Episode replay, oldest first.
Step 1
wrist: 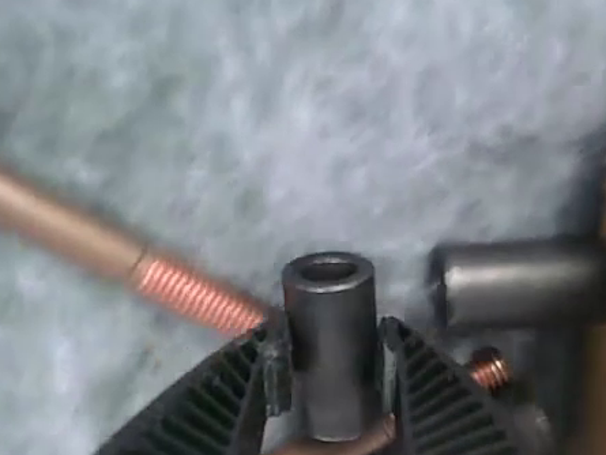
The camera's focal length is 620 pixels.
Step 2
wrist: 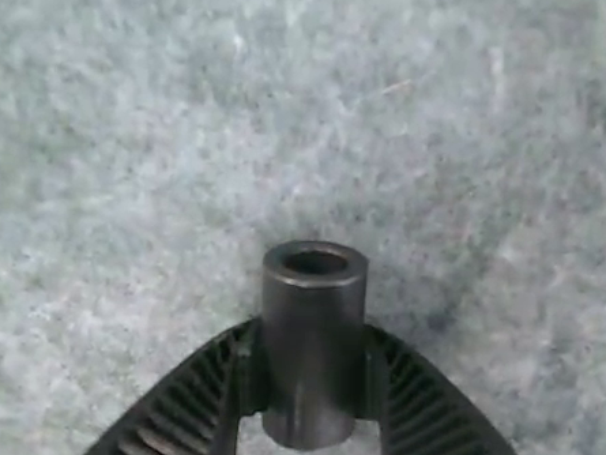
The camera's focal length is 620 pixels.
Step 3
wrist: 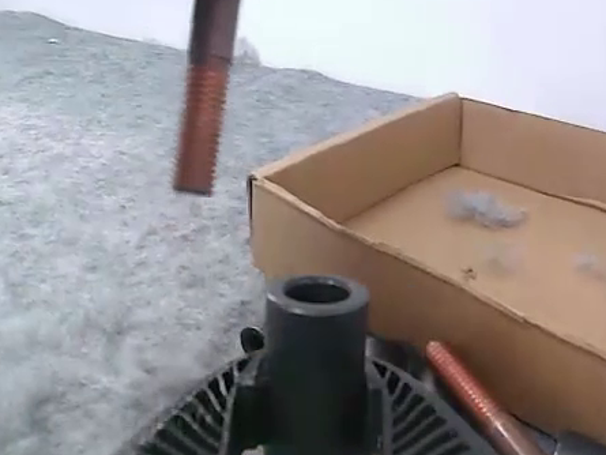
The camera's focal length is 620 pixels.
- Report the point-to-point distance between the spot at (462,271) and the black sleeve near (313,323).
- 157 mm.
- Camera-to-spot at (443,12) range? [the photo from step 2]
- 111 mm.
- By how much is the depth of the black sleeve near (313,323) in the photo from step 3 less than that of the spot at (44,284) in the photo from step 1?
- 27 mm.
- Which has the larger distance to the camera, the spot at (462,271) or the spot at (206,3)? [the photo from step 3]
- The spot at (462,271).
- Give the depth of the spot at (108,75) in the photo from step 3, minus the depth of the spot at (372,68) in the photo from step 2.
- 338 mm.
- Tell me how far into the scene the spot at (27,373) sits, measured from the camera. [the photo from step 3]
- 209 mm.
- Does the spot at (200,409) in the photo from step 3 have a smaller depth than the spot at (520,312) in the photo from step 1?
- Yes.
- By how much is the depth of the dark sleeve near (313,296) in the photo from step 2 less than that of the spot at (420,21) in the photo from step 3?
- 293 mm.
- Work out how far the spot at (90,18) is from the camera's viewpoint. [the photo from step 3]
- 550 mm.
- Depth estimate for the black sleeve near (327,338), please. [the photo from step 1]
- 110 mm.
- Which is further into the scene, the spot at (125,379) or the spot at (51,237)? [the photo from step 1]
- The spot at (125,379).
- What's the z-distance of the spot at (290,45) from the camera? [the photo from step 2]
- 113 mm.
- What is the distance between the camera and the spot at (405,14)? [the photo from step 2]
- 111 mm.
